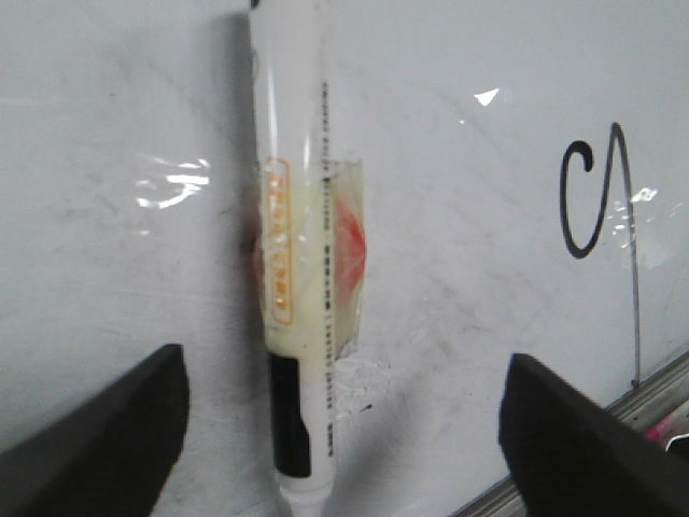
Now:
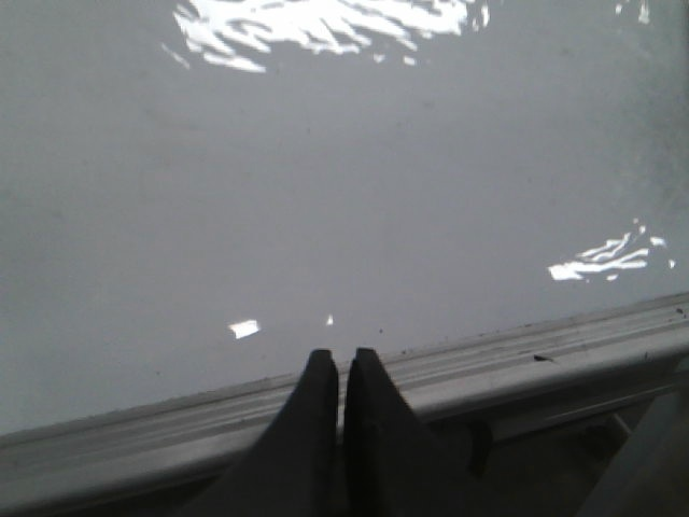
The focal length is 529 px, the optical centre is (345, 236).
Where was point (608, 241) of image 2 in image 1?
out of view
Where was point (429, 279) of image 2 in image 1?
out of view
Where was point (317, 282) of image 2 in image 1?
out of view
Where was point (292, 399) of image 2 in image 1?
on the gripper
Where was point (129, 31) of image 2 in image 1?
out of view
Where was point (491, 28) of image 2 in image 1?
out of view
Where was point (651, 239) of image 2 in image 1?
out of view
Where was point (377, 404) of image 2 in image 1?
on the gripper
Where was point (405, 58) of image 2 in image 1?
out of view
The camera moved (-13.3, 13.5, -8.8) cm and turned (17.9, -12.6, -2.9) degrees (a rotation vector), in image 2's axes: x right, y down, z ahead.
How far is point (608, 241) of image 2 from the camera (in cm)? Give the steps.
Same point in image 1: out of view, so can't triangulate
Estimated depth ≈ 19.2 cm
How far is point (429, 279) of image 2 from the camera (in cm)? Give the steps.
Same point in image 1: out of view, so can't triangulate
Estimated depth ≈ 17.3 cm
